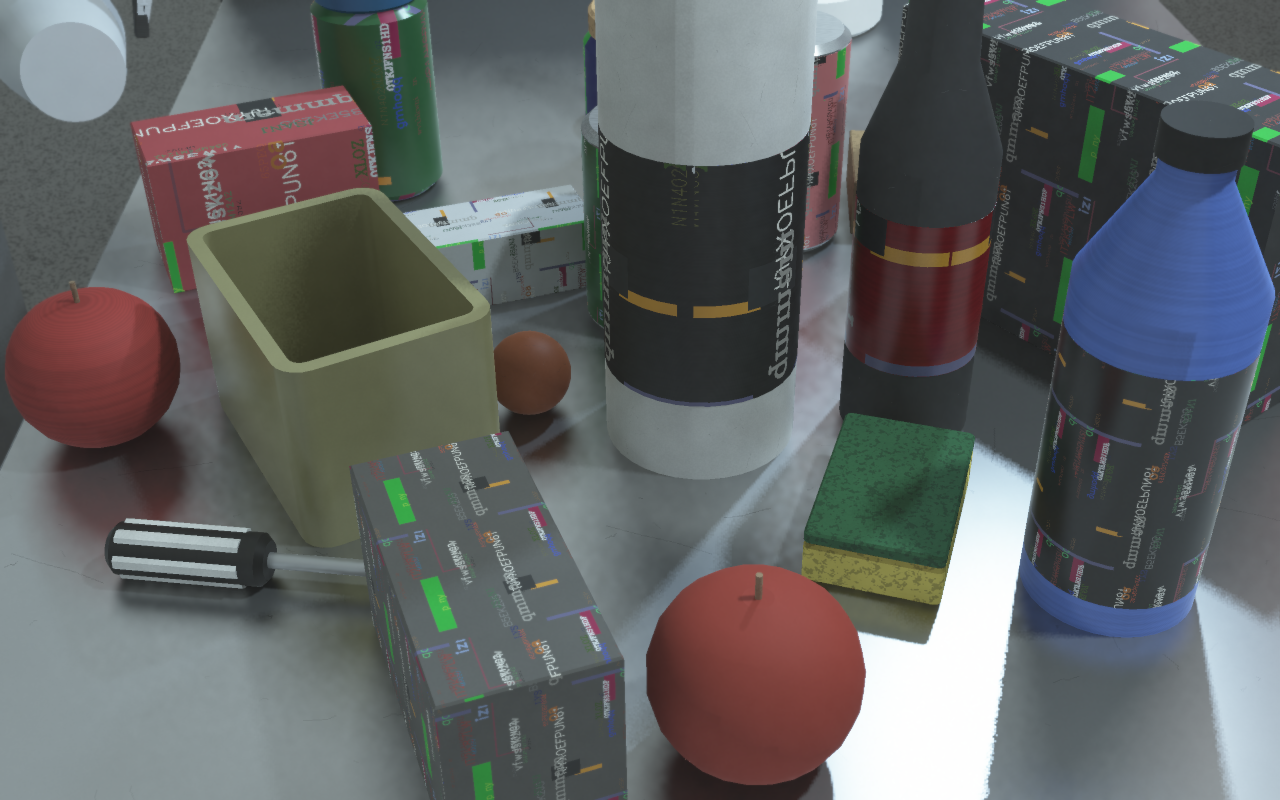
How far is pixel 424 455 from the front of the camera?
1.832 feet

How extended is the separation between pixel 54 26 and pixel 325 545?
381 mm

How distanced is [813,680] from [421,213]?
40.2 cm

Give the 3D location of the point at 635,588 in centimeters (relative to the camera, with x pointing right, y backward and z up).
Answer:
(-0.2, -61.6, -7.7)

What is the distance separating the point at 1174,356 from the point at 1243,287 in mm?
32

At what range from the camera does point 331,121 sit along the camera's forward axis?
0.81m

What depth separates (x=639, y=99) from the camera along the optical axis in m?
0.58

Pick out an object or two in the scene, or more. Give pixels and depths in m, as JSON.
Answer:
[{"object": "sponge", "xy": [889, 508], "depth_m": 0.615}, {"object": "screwdriver", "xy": [207, 555], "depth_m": 0.606}]

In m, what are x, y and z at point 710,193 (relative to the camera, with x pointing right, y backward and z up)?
(0.028, -0.593, 0.082)

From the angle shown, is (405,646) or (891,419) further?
(891,419)

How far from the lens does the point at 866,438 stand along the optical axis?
2.149 feet

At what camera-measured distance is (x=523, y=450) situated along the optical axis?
695 mm

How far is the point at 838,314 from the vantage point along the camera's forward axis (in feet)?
2.59

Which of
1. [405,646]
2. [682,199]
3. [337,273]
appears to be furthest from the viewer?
[337,273]

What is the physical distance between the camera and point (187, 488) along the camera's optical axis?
674 millimetres

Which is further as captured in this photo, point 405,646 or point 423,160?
point 423,160

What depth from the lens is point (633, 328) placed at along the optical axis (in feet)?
2.11

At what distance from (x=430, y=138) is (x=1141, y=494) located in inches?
19.59
